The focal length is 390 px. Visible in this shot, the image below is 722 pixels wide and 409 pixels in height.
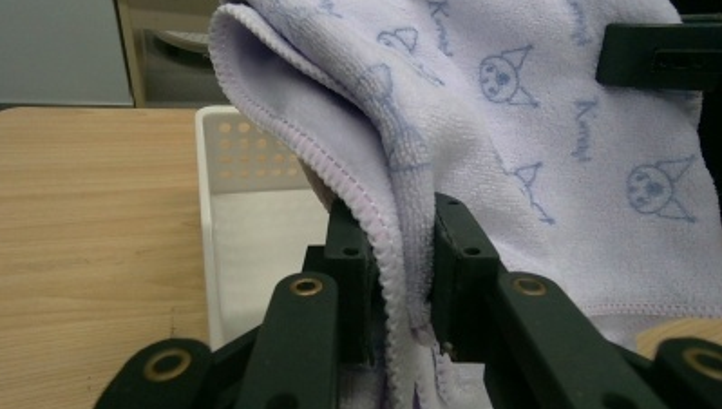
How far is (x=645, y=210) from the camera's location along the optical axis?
0.557ft

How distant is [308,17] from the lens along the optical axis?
0.095 m

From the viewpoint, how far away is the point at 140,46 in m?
1.373

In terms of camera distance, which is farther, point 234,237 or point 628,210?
point 234,237

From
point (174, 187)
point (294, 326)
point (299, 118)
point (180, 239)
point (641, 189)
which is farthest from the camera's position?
point (174, 187)

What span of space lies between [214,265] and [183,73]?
1.691 m

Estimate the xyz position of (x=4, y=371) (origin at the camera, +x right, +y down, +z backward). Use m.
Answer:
(-0.200, 0.094, -0.216)

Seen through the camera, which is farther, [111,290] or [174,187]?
[174,187]

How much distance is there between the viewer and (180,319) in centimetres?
26.2

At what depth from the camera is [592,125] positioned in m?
0.171

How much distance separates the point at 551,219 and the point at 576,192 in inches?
0.70

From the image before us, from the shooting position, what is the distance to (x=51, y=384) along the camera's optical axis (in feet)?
0.711

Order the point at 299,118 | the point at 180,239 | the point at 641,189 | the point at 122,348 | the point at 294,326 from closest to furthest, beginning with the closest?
the point at 294,326
the point at 299,118
the point at 641,189
the point at 122,348
the point at 180,239

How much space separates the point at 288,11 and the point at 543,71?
12.2 centimetres

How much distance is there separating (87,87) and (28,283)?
1.204 m

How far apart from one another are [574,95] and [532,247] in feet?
0.239

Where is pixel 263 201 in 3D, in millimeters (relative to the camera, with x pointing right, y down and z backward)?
(-89, -2, -357)

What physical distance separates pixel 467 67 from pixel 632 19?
0.067 metres

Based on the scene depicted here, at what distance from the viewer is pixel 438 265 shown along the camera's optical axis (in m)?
0.088

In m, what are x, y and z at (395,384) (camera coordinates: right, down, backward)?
(0.008, 0.042, -0.090)

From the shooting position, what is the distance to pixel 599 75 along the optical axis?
0.164 metres

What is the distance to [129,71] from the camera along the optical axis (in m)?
1.224

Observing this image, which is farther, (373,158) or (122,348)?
(122,348)
